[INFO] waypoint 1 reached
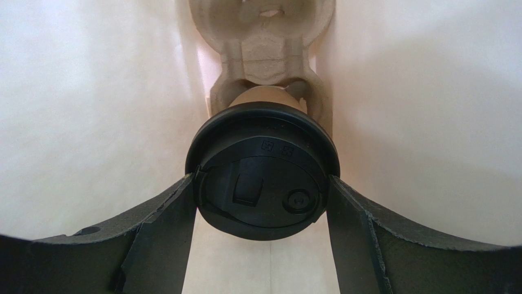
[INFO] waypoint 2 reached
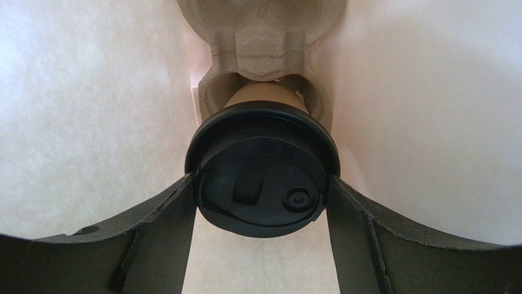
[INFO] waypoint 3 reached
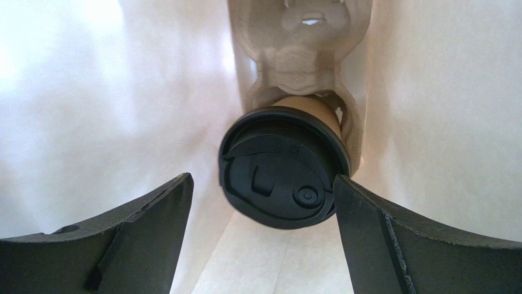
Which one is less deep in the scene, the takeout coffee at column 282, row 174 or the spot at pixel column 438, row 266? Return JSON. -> {"estimate": "spot at pixel column 438, row 266"}
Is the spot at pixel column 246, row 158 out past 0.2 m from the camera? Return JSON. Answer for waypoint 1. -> {"estimate": false}
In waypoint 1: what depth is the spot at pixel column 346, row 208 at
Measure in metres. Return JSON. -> {"estimate_m": 0.112}
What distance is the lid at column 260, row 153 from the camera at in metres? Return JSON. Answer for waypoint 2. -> {"estimate_m": 0.131}
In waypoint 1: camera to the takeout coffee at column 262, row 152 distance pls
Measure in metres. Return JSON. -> {"estimate_m": 0.130}
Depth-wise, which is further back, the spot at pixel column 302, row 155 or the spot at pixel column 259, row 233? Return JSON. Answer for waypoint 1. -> {"estimate": "spot at pixel column 259, row 233"}
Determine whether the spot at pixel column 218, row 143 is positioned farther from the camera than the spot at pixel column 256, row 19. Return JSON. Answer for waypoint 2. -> {"estimate": false}
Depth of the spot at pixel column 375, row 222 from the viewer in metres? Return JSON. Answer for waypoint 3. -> {"estimate_m": 0.094}
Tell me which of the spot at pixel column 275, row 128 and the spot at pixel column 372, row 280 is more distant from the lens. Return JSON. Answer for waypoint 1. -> {"estimate": "spot at pixel column 275, row 128"}
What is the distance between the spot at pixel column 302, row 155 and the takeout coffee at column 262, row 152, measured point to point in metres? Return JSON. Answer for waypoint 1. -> {"estimate_m": 0.019}
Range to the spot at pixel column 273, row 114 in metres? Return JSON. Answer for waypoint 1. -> {"estimate_m": 0.140}
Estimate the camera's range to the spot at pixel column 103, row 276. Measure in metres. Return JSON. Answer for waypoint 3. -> {"estimate_m": 0.068}
